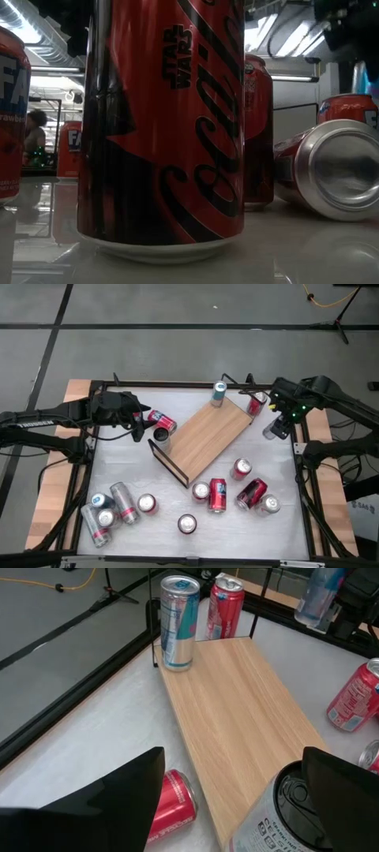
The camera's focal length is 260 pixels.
camera-to-surface at [291, 665] distance: 53.9 centimetres
sensor-to-surface at [168, 603] distance: 34.0 centimetres
depth to the pale printed can near [281, 820]: 13.3 centimetres
nearer to lens (the surface at [181, 834] / the surface at [124, 775]): the surface at [124, 775]
